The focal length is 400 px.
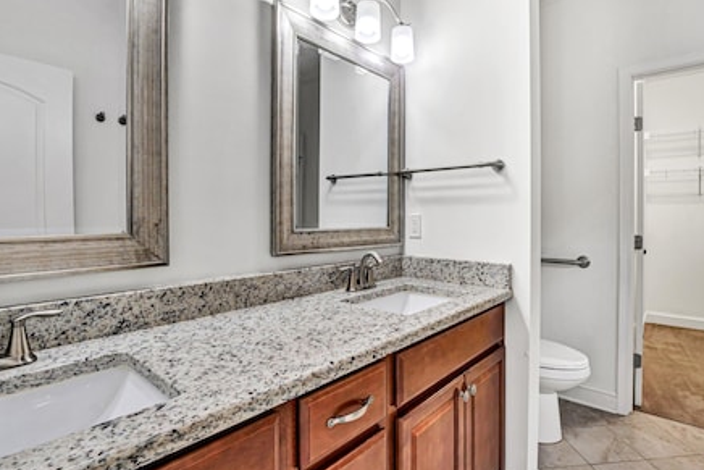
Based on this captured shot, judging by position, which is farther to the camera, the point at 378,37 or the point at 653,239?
the point at 653,239

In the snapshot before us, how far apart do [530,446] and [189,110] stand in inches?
67.4

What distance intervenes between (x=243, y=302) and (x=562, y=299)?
2032 millimetres

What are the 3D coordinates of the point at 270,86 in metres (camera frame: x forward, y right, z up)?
(1.38, -0.27, 0.51)

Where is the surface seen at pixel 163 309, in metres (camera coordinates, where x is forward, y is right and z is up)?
(1.12, -0.50, -0.20)

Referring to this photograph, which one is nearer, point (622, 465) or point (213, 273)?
point (213, 273)

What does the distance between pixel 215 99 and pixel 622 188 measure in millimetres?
2183

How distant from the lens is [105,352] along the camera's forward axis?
90 centimetres

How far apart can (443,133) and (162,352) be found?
1.39 m

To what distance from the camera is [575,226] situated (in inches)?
93.0

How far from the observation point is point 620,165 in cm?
216

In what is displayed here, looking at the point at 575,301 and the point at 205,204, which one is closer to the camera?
the point at 205,204

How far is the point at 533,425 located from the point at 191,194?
154cm

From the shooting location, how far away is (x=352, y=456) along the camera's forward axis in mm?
900

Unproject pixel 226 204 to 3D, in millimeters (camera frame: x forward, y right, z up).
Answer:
(1290, -386, 99)

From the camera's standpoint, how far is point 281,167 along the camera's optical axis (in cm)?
140

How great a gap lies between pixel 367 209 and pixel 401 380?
2.91ft

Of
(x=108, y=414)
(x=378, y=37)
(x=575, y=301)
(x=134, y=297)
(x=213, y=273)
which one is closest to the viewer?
(x=108, y=414)

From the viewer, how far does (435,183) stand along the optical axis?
1795mm

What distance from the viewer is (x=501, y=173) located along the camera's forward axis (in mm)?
1561

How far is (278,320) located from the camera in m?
1.15

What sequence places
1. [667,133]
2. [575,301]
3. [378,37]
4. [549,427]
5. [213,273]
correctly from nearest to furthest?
[213,273]
[378,37]
[549,427]
[575,301]
[667,133]

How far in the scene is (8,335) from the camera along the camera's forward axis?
90cm
